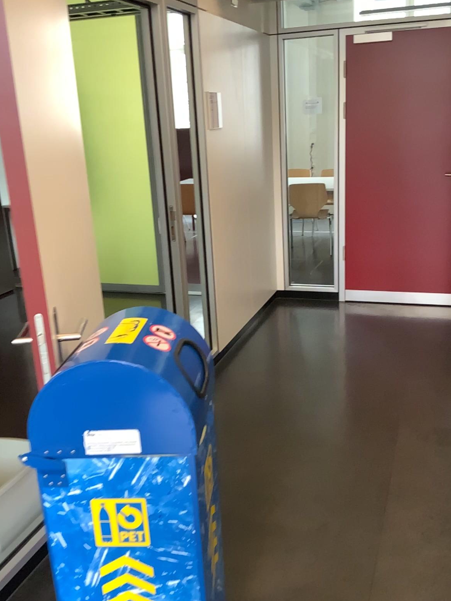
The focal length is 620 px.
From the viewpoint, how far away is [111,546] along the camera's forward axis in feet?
4.87

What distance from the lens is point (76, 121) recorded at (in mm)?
2066

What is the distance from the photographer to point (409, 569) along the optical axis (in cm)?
216

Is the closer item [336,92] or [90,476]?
[90,476]

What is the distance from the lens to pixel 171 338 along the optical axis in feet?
4.96

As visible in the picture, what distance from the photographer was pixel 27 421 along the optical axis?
1.41m

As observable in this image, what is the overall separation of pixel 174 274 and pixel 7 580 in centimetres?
171

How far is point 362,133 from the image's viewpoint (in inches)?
188

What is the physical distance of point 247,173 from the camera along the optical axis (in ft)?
14.8

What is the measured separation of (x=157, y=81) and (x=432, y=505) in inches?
92.9

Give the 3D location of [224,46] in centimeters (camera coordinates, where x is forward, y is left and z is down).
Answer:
(402, 1, -167)

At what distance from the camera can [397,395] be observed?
343cm

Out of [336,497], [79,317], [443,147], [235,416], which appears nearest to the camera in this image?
[79,317]

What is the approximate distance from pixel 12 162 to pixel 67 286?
555 millimetres

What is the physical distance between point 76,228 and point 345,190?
334 cm

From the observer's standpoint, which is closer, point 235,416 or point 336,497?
point 336,497

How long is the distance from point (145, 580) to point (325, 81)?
13.8 feet

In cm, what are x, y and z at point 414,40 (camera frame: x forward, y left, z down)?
(443, -138, -190)

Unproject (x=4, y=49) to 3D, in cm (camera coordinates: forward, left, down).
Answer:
(137, 49, -56)

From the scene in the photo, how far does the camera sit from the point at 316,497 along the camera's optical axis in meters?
2.59

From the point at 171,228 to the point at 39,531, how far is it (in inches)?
64.8

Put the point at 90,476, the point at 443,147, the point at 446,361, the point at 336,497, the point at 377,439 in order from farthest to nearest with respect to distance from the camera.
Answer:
the point at 443,147, the point at 446,361, the point at 377,439, the point at 336,497, the point at 90,476

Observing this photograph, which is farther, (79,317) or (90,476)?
(79,317)
